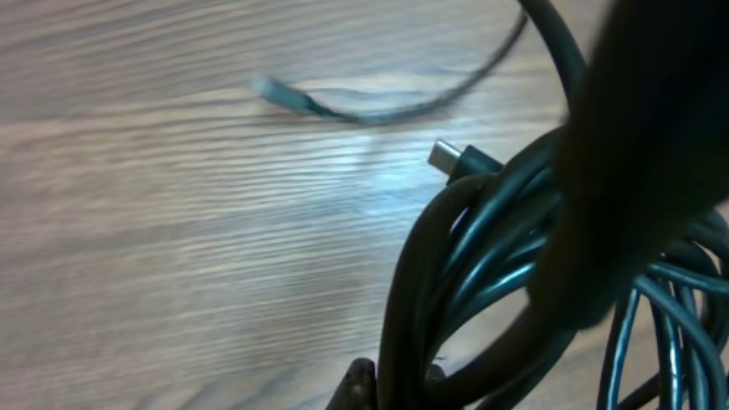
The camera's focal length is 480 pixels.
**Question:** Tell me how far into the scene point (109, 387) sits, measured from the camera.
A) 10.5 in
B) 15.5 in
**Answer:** A

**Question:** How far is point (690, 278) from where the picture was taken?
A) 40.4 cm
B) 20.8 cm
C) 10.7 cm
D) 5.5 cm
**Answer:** C

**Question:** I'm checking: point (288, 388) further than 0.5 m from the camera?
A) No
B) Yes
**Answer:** A

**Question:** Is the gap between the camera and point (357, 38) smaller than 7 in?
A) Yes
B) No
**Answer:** B

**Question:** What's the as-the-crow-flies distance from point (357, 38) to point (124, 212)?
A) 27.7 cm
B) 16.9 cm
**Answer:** B

